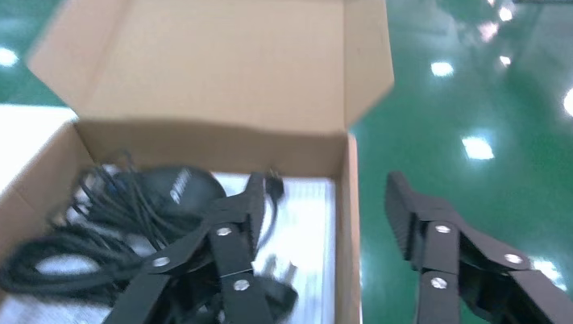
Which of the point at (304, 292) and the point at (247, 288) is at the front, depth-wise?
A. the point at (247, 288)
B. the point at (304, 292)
A. the point at (247, 288)
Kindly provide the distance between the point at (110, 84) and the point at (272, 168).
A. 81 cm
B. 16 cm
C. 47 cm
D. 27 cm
B. 16 cm
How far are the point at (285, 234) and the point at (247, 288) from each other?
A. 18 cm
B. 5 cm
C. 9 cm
A. 18 cm
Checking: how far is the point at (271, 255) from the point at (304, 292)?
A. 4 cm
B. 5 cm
A. 4 cm
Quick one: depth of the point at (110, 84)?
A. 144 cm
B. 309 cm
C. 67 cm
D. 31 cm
D. 31 cm
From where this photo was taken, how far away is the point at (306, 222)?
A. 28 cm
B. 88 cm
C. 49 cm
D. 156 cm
A. 28 cm
